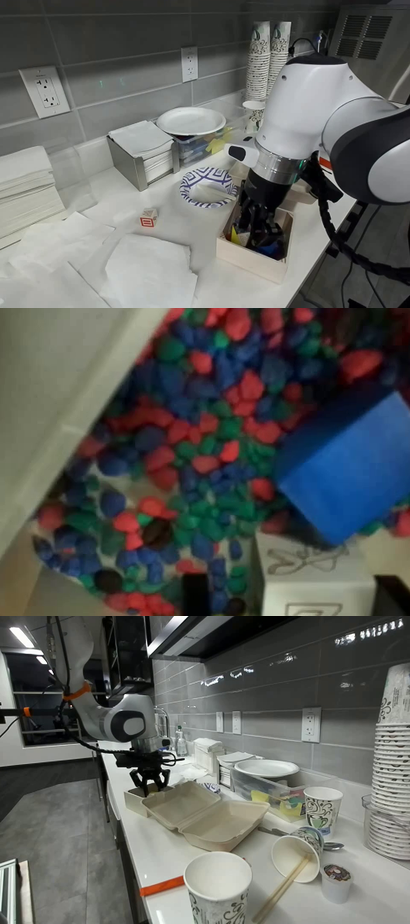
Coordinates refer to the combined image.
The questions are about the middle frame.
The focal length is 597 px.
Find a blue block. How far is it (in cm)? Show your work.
Location: (361, 466)
Edge pixels: (316, 414), (393, 507)
Apparent span = √((393 - 316)² + (507 - 414)²) = 121 px
Real span ≈ 3.2 cm
Depth = focal length × real span / apparent span = 597 × 3.2 / 121 = 15.8 cm
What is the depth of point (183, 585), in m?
0.153
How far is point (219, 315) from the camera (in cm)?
15.0
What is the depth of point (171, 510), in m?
0.178
